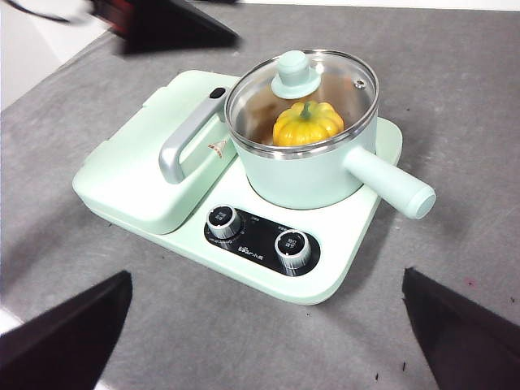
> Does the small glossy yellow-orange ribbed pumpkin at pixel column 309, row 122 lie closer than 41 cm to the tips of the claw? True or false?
true
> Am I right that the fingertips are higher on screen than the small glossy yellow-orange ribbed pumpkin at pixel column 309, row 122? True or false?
False.
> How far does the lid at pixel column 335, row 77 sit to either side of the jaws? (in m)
My estimate is 0.072 m right.
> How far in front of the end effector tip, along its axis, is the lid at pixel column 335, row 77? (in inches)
Approximately 11.9 in.
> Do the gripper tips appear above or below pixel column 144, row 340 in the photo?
The gripper tips appear above pixel column 144, row 340 in the photo.
